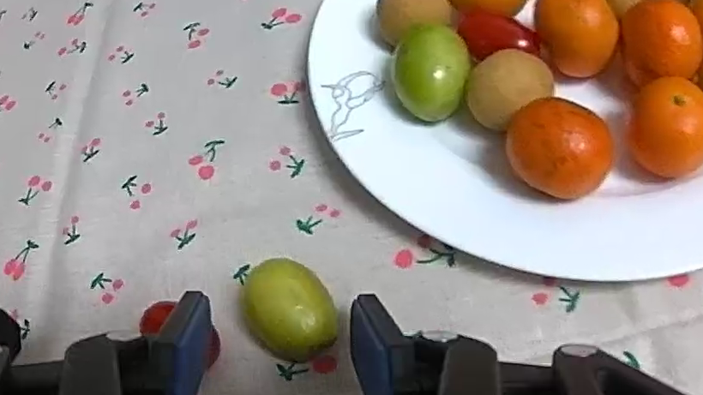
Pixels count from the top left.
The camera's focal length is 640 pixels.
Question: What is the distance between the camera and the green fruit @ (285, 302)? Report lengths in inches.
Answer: 6.4in

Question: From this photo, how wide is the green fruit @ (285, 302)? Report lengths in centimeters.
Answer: 2.3cm

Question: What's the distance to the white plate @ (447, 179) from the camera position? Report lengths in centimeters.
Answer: 19.0cm

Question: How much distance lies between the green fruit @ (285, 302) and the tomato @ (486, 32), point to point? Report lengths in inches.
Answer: 4.5in

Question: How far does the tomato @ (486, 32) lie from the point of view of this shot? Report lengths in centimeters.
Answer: 20.6cm

